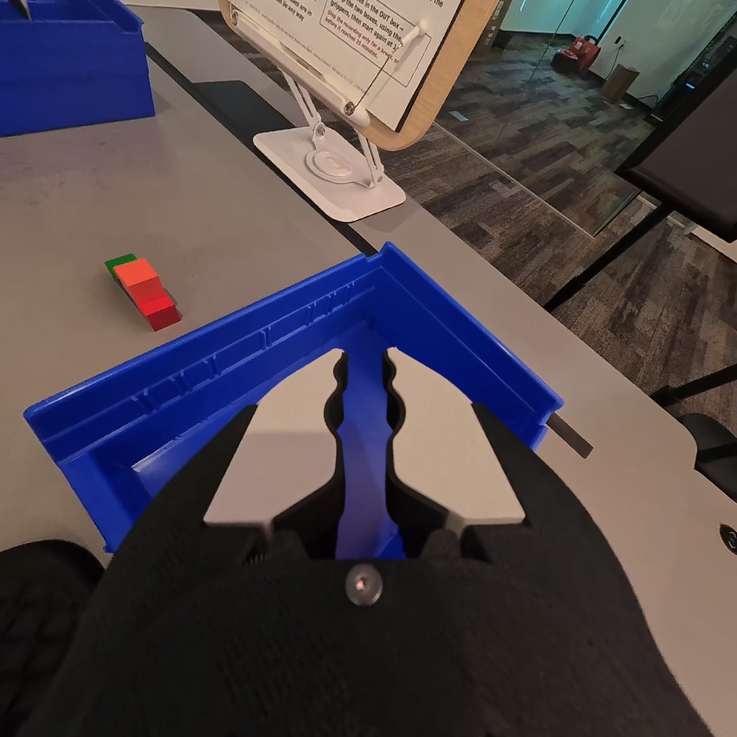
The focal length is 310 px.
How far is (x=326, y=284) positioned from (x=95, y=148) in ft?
1.30

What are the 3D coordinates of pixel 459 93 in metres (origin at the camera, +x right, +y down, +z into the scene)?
(0.887, -2.688, 3.022)

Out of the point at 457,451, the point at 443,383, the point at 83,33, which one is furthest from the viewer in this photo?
the point at 83,33

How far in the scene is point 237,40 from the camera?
2.32 m

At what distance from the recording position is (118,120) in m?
0.43

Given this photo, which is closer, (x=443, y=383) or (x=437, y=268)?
(x=443, y=383)

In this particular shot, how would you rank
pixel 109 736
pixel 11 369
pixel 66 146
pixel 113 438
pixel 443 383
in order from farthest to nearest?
pixel 66 146, pixel 11 369, pixel 113 438, pixel 443 383, pixel 109 736

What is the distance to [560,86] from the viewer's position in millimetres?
4209

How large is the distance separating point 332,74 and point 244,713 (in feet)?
1.53

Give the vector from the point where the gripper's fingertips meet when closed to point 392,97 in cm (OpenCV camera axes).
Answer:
(2.5, -26.9, 16.9)

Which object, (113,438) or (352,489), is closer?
(113,438)

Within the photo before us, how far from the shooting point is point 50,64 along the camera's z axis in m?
0.34

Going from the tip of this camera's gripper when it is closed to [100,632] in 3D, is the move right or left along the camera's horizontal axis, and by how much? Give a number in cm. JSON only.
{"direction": "left", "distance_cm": 4.1}

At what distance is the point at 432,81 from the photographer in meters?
0.29

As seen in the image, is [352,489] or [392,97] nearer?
[352,489]

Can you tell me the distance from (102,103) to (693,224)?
4.04 meters

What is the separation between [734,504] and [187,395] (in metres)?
0.68

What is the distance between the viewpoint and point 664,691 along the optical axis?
0.04 metres

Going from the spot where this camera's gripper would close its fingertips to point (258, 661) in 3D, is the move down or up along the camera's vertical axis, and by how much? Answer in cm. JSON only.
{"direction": "down", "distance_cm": 4.6}

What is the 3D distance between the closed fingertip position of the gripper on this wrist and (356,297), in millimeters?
182

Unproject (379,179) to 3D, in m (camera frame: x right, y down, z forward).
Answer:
(0.018, -0.303, 0.496)

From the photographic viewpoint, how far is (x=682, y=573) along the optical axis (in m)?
0.33

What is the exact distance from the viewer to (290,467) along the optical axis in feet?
0.25

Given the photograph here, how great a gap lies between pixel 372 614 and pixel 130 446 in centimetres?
24.8

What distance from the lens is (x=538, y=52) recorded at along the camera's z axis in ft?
15.72

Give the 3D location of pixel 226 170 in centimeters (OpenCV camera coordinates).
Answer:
(-20.1, -28.1, 43.9)

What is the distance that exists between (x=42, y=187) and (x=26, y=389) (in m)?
0.25
